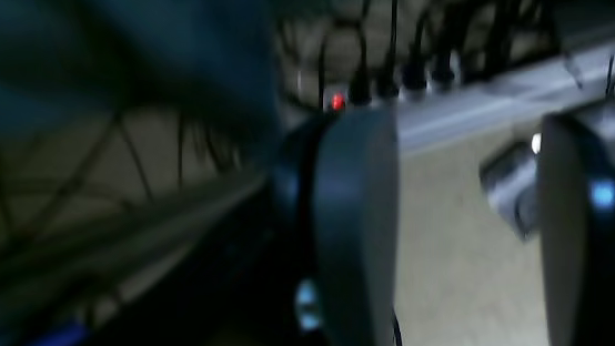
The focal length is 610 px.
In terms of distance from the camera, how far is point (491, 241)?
3.013 feet

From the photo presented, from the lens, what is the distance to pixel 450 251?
94.6 cm

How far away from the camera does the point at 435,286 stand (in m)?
0.97

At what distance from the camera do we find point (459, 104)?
84.3cm

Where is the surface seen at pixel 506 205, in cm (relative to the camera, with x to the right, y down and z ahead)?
(29.4, 4.8, 86.5)

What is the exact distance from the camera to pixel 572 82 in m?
0.77

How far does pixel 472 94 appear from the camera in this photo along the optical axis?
83.3 centimetres

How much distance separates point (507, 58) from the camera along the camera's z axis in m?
0.81

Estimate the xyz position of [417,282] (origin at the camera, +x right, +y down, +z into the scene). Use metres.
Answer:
(0.180, 0.178, 0.975)

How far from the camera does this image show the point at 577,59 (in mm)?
755

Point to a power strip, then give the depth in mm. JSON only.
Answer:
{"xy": [527, 87], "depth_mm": 796}
